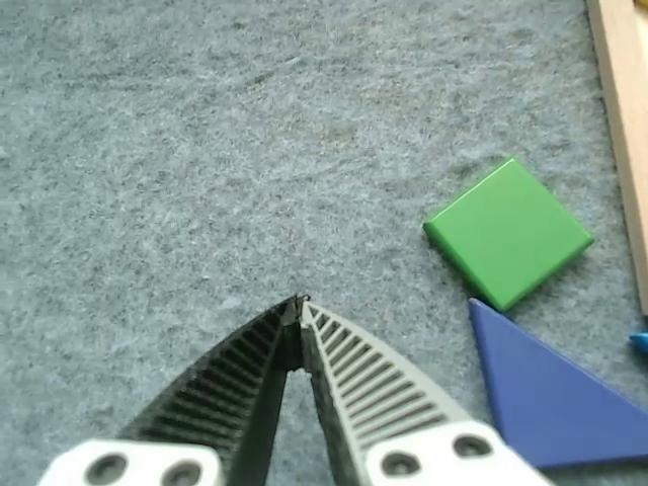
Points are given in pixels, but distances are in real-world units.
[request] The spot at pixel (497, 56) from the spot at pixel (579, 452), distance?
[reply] The segment joining the spot at pixel (497, 56) and the spot at pixel (579, 452) has a length of 126 millimeters.
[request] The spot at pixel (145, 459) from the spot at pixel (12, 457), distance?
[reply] The segment joining the spot at pixel (145, 459) and the spot at pixel (12, 457) has a length of 123 millimeters.
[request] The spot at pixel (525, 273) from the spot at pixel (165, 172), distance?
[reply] The segment joining the spot at pixel (525, 273) and the spot at pixel (165, 172) has a length of 129 millimeters.
